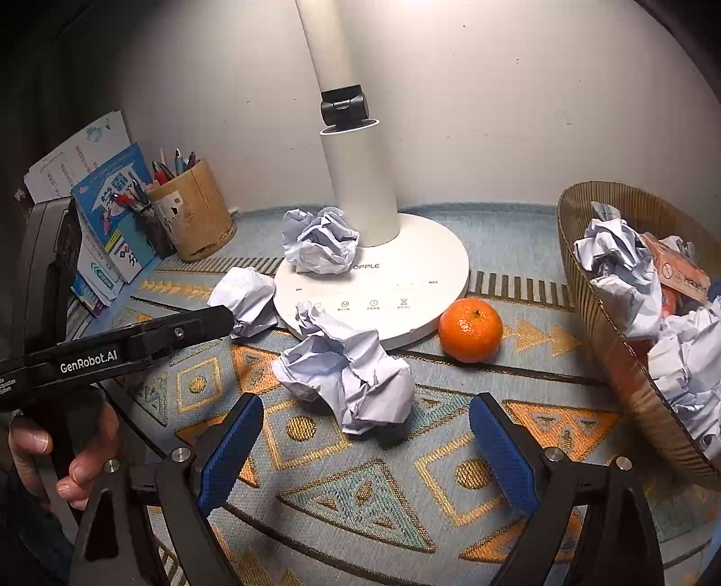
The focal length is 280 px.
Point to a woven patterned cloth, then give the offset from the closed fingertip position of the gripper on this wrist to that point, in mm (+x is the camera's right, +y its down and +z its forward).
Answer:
[361,496], offset (-2, 53, -9)

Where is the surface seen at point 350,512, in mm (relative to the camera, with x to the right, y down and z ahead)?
(-7, 97, 115)

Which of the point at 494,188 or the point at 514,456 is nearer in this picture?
the point at 514,456

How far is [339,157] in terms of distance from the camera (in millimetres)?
172

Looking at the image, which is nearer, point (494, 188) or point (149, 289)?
point (494, 188)

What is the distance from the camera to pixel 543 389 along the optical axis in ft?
0.445

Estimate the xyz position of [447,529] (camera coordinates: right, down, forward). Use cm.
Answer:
(4.0, 10.0, 10.0)

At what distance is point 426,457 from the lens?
12.8 cm

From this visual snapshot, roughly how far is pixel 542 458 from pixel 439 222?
0.770 feet

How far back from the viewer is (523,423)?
0.413 feet

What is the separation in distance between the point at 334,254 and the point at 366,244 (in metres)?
0.049

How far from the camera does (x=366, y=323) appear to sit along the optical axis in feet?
0.569

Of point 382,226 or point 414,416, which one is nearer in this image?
point 414,416

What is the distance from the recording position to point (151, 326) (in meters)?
0.102

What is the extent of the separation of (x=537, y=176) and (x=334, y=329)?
231 mm

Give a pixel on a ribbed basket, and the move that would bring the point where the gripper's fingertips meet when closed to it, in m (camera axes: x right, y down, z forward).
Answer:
(600, 343), offset (0.105, -0.026, -0.038)

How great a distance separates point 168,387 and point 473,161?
33.6 cm

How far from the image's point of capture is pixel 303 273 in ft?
0.722

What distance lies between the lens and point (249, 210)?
1.150ft
